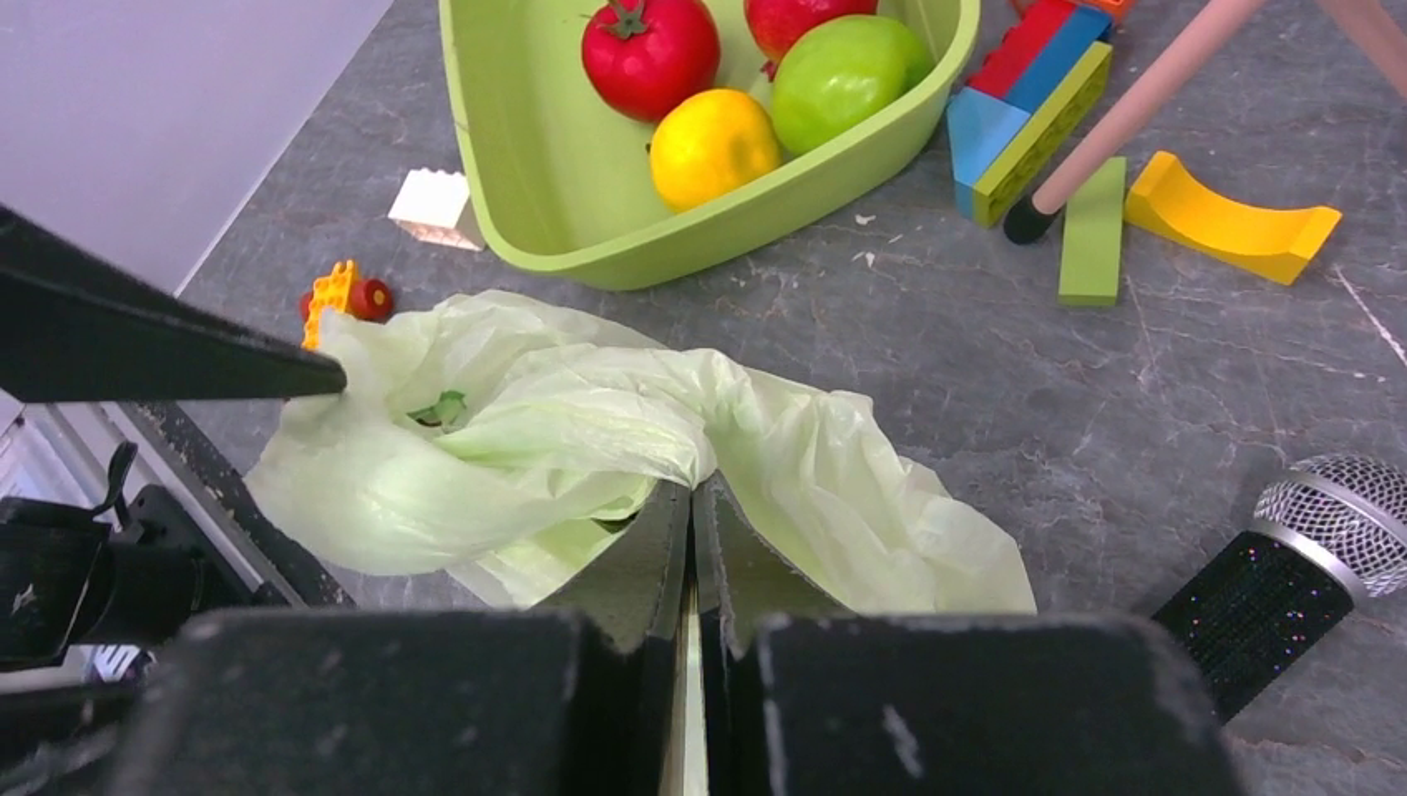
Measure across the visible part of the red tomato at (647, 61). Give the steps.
Physical size ~ 8.1 cm
Edge pixels: (583, 61), (719, 61)
Apparent size = 719 - 583 = 136 px
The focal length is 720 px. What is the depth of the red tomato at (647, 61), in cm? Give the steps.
Depth = focal length * physical size / apparent size = 720 * 8.1 / 136 = 42.9 cm
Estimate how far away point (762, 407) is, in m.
0.153
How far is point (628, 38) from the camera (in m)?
0.411
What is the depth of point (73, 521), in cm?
40.2
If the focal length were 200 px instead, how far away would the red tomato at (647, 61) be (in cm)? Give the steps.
Depth = focal length * physical size / apparent size = 200 * 8.1 / 136 = 11.9 cm
